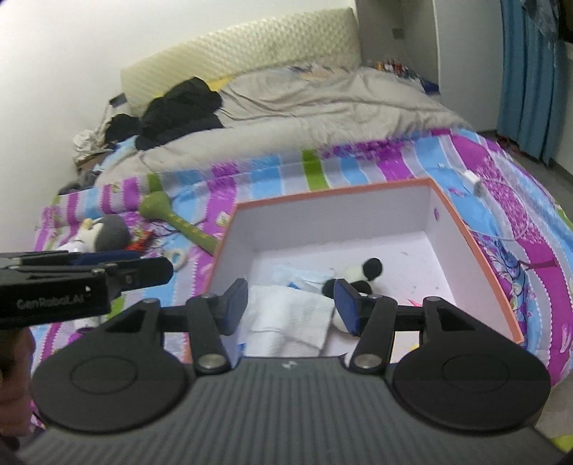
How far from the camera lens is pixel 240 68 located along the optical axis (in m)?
1.66

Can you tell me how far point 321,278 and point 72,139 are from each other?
216.5cm

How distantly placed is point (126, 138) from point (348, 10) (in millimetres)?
1865

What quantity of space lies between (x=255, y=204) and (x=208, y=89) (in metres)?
1.03

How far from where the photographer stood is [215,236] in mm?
553

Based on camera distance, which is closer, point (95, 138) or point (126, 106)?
point (95, 138)

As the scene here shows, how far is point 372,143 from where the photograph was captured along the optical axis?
0.69 metres

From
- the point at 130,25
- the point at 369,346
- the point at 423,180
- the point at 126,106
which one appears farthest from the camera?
the point at 126,106

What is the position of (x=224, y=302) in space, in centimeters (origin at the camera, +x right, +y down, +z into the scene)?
(-2.8, 3.4, 10.8)

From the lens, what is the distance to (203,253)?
0.53 m

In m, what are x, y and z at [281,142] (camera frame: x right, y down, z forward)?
(-0.024, -0.223, 0.709)

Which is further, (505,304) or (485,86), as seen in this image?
(485,86)

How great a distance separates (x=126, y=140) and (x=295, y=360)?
2.03 metres

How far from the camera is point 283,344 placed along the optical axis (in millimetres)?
289

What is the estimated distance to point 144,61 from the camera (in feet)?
4.99

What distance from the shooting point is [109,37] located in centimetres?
134.7

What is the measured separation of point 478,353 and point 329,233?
0.42 metres

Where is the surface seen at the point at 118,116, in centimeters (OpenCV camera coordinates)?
(-134.3, -83.6, 163.5)

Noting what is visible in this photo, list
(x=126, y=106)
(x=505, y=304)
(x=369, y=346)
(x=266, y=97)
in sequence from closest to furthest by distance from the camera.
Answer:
1. (x=369, y=346)
2. (x=505, y=304)
3. (x=266, y=97)
4. (x=126, y=106)

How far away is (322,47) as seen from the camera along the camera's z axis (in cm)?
158.8

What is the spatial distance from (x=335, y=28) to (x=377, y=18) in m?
0.37

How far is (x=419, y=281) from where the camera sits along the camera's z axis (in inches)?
14.74

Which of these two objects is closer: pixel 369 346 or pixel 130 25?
pixel 369 346
